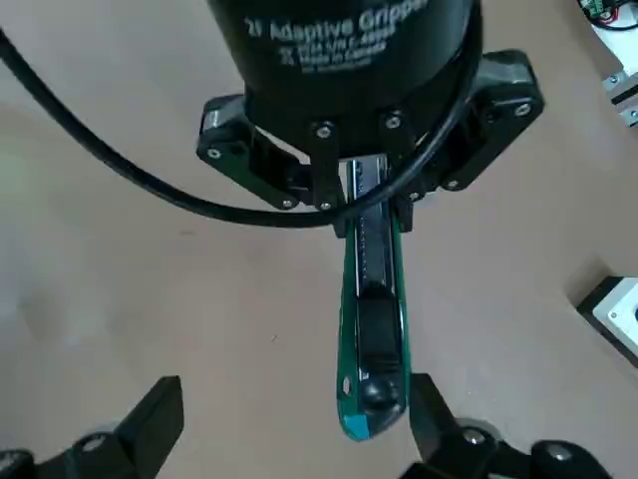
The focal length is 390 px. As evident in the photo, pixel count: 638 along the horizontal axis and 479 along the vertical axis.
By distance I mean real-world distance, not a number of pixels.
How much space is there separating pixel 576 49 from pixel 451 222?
322 millimetres

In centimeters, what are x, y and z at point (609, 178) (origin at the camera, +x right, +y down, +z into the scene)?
(42.7, -9.3, 56.5)

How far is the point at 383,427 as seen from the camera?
0.156 metres

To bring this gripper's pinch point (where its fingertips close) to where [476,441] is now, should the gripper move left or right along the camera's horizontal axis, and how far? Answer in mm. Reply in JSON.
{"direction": "right", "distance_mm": 46}

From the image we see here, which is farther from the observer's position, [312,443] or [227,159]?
[312,443]

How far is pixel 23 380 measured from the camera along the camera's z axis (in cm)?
58.7

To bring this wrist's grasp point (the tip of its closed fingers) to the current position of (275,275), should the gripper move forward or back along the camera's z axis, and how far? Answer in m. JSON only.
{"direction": "forward", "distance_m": 0.425}

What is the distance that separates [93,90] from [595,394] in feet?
2.913

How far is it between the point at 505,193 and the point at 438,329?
226 millimetres

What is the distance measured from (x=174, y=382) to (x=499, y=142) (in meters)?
0.145

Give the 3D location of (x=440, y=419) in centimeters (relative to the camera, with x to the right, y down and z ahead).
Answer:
(3.3, 5.0, 10.7)

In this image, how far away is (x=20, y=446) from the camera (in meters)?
0.580

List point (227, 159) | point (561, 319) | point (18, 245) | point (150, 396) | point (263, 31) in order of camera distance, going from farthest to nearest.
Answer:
1. point (18, 245)
2. point (561, 319)
3. point (227, 159)
4. point (150, 396)
5. point (263, 31)

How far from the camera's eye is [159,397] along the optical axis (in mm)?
123

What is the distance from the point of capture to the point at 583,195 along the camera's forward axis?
56.5 cm

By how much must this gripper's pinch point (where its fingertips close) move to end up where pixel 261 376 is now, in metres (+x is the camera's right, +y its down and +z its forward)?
(-0.079, 0.147, 0.417)

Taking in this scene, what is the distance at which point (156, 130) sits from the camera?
1.970 feet

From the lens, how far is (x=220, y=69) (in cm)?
60.1

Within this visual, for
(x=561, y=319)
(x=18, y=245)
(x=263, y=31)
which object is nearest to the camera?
(x=263, y=31)

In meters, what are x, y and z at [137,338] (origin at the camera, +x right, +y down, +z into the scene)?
(-0.279, 0.148, 0.584)

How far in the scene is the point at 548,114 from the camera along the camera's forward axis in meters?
0.573

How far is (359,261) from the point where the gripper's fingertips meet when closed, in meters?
0.055

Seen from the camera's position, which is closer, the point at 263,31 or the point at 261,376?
the point at 263,31

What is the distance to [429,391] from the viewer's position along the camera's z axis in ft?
0.396

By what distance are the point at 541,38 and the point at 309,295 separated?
52.3 centimetres

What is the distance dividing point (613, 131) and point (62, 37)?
86.6 cm
